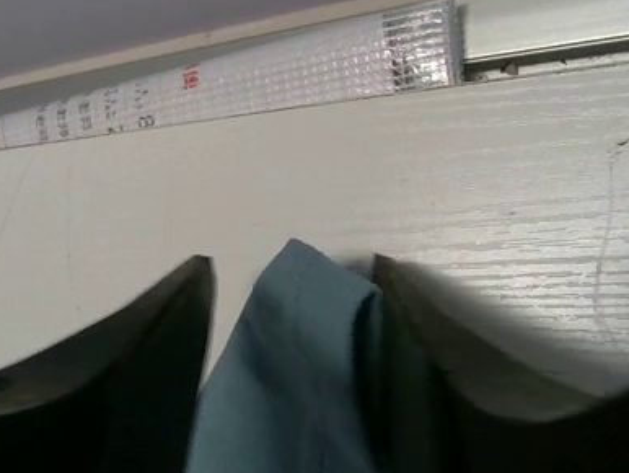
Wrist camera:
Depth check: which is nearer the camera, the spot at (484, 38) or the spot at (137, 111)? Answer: Going with the spot at (484, 38).
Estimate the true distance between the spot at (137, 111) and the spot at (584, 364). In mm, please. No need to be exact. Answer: Roughly 156 millimeters in a straight line.
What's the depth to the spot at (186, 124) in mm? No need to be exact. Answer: Approximately 192 millimeters.
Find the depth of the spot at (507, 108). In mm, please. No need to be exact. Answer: Approximately 143 millimeters.
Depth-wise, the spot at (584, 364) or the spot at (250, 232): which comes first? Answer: Should be the spot at (584, 364).
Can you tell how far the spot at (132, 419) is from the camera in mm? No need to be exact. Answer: 91 millimeters from the camera.
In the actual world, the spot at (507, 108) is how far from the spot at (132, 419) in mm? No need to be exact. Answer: It's about 103 millimeters.
